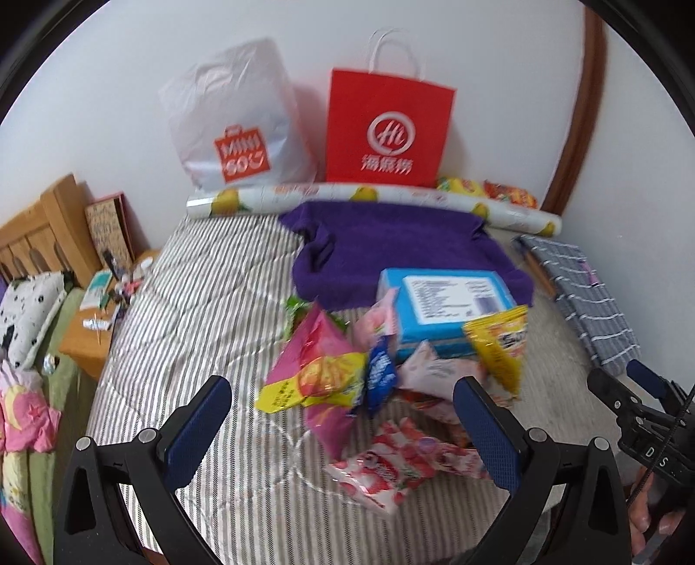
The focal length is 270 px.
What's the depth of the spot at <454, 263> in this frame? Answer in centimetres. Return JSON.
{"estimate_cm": 40.1}
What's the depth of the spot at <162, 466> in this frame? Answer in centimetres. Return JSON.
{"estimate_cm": 5.3}
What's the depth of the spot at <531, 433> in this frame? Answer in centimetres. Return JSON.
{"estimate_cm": 6.2}
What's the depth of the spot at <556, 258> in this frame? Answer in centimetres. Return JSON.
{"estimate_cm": 41.5}
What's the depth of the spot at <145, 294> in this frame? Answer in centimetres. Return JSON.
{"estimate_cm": 31.3}
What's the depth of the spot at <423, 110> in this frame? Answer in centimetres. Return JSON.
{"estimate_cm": 37.3}
